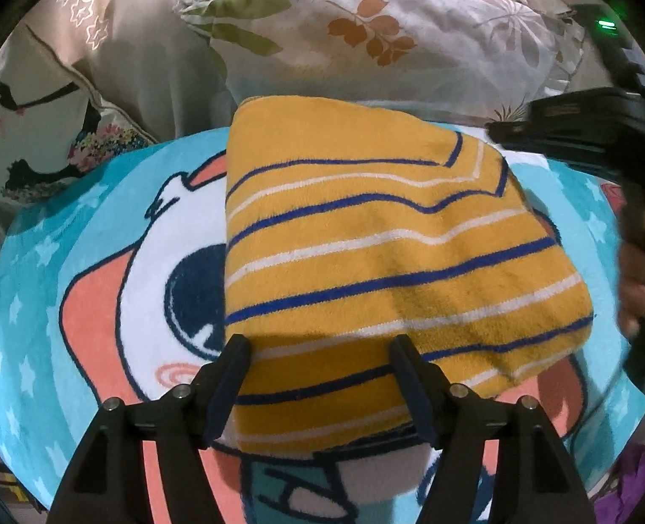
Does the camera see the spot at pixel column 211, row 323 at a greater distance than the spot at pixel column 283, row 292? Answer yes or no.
Yes
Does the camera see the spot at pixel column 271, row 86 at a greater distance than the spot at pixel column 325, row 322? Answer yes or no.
Yes
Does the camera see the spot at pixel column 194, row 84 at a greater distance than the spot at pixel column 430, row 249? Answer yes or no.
Yes
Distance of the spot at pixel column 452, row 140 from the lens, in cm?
16.4 cm
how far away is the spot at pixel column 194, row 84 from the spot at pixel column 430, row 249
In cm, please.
33.1 cm
